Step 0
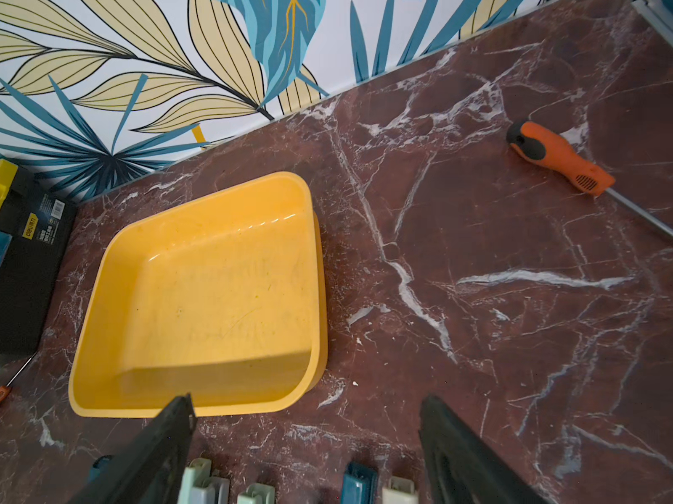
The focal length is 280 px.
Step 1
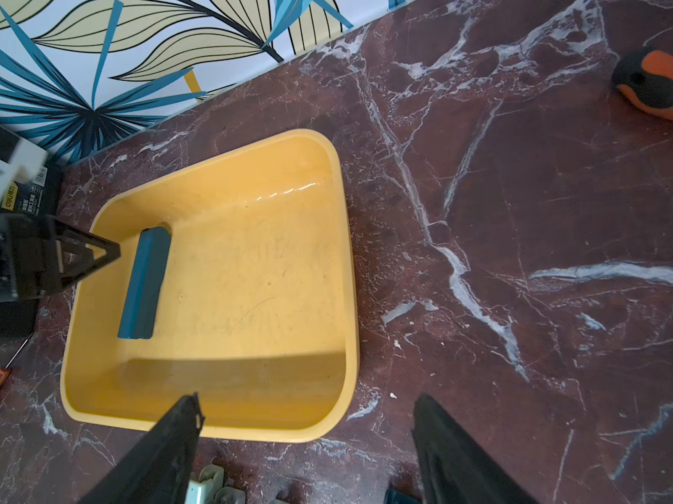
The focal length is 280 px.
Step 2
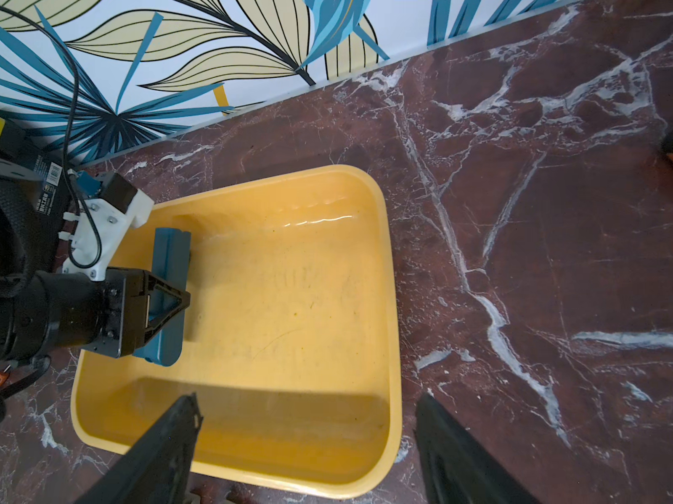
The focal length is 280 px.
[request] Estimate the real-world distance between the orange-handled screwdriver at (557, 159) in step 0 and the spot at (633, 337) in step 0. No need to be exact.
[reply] Roughly 16 cm
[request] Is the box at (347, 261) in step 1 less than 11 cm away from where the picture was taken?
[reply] No
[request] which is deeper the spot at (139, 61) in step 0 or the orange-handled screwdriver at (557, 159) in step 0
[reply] The spot at (139, 61) in step 0
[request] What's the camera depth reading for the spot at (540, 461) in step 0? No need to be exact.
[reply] Roughly 25 cm
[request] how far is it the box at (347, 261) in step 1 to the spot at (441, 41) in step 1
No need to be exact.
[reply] Roughly 27 cm
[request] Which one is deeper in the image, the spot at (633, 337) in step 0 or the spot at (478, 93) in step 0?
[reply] The spot at (478, 93) in step 0
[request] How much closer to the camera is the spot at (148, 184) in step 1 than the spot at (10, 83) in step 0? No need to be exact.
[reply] 8 cm
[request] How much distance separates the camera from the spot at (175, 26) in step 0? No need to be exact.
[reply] Roughly 38 cm
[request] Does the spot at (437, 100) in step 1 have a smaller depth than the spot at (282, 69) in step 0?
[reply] Yes
